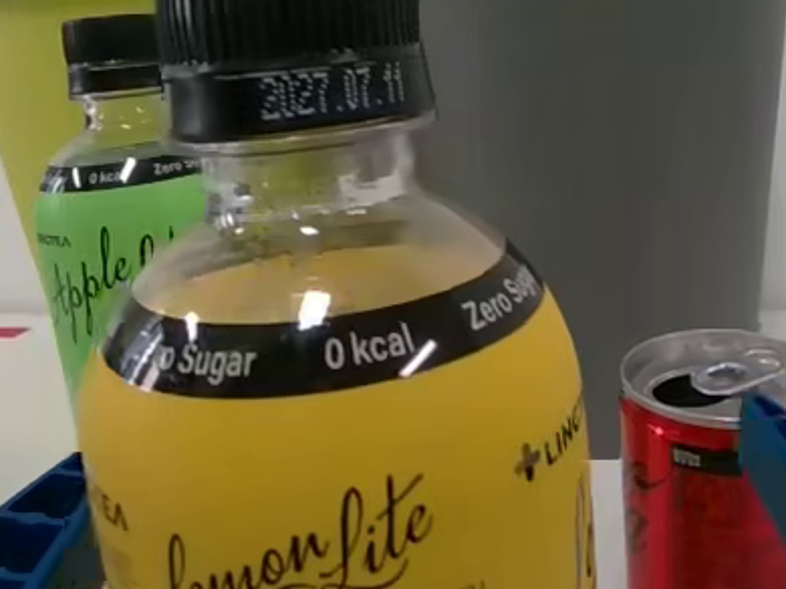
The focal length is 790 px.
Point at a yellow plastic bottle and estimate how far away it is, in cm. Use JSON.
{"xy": [351, 519], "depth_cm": 7.5}
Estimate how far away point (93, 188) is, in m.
0.22
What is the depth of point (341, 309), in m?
0.08
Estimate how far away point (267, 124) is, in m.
0.08
